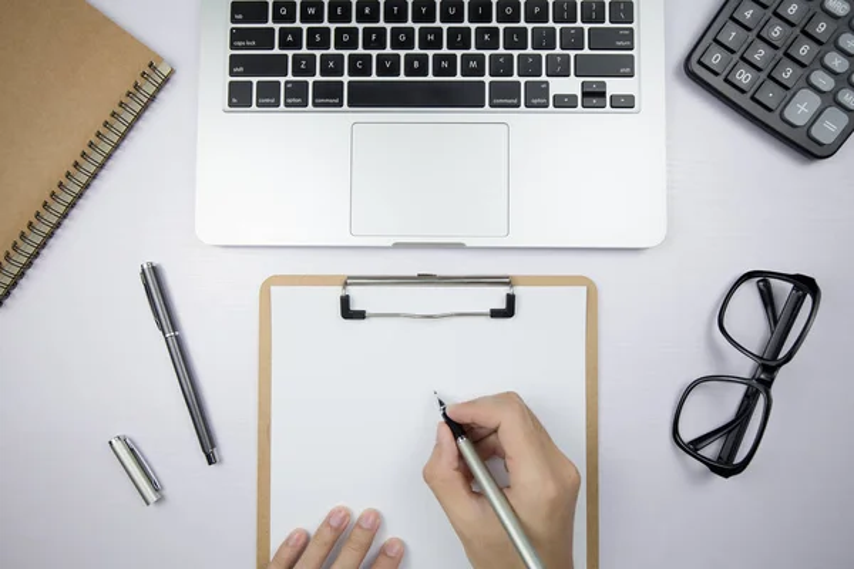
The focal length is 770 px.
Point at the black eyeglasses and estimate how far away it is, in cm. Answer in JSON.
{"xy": [745, 393], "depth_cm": 52.3}
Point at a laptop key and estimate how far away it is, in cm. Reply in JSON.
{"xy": [416, 94], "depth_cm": 50.4}
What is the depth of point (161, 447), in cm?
53.5
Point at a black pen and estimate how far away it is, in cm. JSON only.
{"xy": [178, 359], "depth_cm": 52.3}
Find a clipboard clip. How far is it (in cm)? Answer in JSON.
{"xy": [429, 282], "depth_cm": 51.8}
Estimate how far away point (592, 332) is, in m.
0.522
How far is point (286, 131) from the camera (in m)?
0.506
